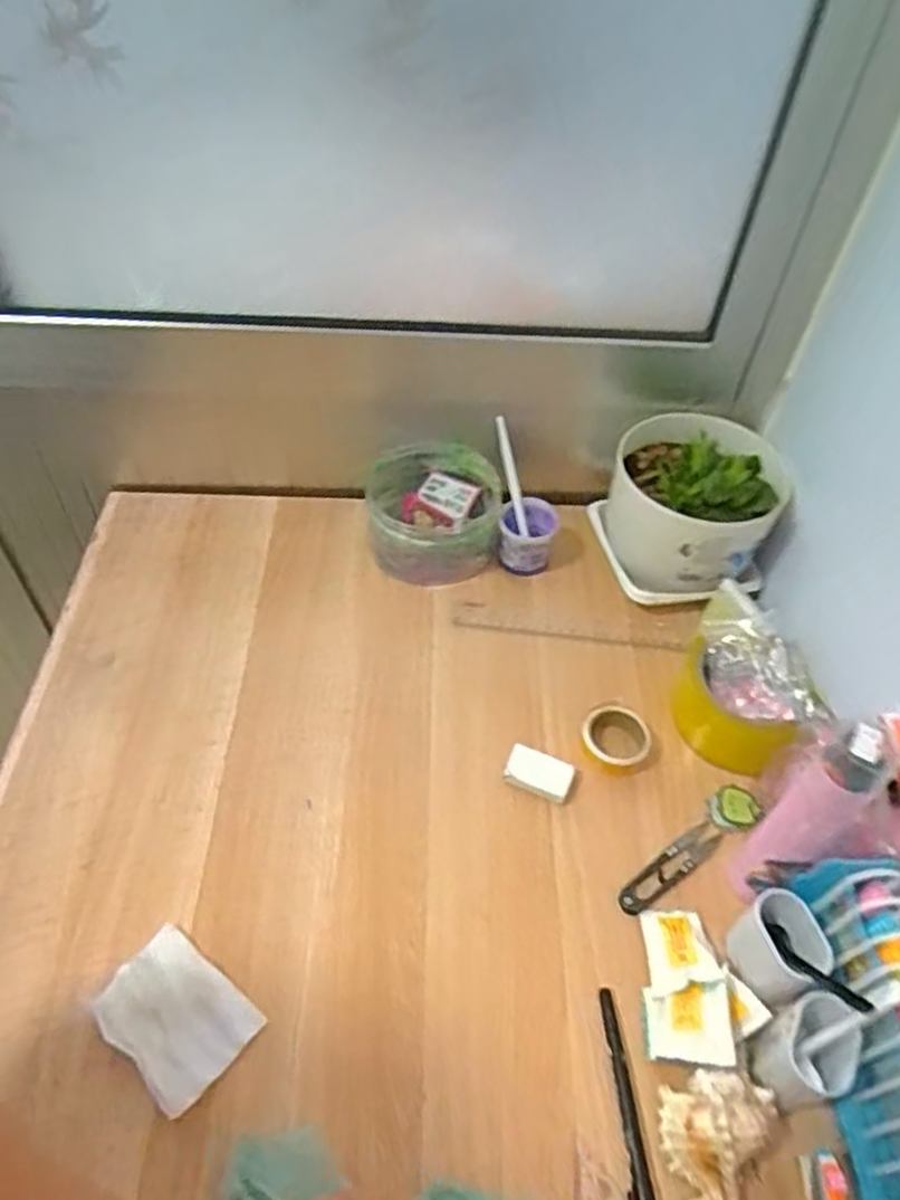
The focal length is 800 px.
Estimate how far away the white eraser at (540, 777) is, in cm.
58.5
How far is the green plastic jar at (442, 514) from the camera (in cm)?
71.8
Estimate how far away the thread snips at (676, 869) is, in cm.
55.1
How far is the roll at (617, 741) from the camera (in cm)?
60.0
